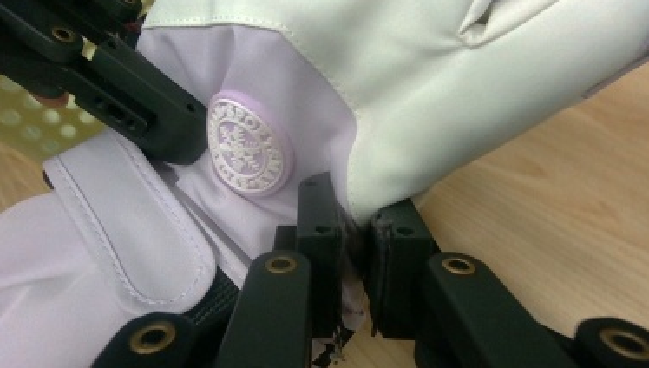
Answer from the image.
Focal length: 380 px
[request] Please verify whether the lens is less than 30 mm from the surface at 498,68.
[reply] No.
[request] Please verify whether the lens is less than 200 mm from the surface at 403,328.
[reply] Yes.
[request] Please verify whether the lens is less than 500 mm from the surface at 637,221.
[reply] Yes.
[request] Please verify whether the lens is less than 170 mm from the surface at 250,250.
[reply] Yes.
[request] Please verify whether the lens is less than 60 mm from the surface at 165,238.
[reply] No.
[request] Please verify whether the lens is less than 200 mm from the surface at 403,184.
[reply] Yes.
